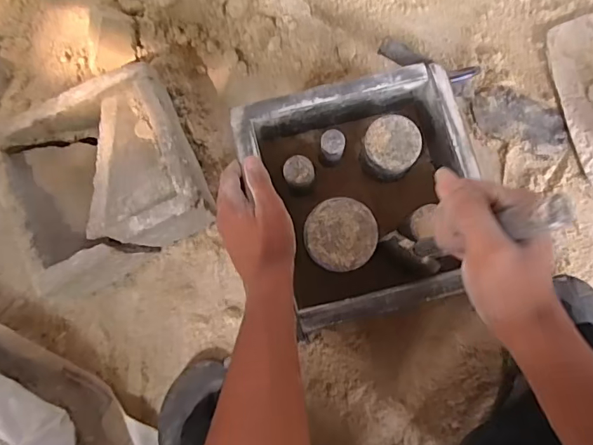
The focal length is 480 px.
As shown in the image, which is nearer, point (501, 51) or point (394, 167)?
point (394, 167)

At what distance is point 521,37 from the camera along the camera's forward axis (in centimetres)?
62.1

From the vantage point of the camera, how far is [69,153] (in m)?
0.587

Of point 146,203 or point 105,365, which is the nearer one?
point 146,203

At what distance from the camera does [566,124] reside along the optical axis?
60.1 cm

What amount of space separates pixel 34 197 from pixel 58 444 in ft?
0.873

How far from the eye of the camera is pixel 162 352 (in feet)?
1.959

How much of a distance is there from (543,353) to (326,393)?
1.091 feet

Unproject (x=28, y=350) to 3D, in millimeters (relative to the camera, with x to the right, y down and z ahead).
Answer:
(-326, 155, 600)

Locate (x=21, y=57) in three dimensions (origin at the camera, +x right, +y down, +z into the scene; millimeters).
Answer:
(-381, -229, 656)

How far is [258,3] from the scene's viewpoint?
0.617m

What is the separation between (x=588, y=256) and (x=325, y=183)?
34.2 cm

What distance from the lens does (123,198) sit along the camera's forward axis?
1.752ft

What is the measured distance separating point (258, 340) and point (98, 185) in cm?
29.3

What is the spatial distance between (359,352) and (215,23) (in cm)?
47.3

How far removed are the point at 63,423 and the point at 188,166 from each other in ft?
1.005

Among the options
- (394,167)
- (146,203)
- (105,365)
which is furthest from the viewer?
(105,365)

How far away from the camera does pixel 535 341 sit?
0.297m

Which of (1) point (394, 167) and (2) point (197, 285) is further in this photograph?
(2) point (197, 285)

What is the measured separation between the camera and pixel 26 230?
1.727 ft

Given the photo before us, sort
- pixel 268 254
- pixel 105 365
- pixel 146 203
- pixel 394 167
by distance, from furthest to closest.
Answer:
1. pixel 105 365
2. pixel 146 203
3. pixel 394 167
4. pixel 268 254

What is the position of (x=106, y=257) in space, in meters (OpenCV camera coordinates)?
(-0.208, 0.038, 0.533)

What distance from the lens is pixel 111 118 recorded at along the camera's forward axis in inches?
21.67
